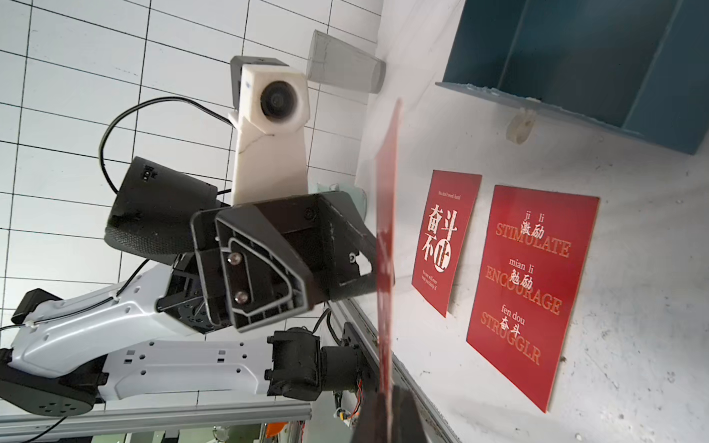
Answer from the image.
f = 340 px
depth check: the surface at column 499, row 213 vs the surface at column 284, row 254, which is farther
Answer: the surface at column 499, row 213
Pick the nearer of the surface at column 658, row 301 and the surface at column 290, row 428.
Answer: the surface at column 658, row 301
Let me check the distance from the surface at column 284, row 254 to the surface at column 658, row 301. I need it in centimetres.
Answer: 19.6 centimeters
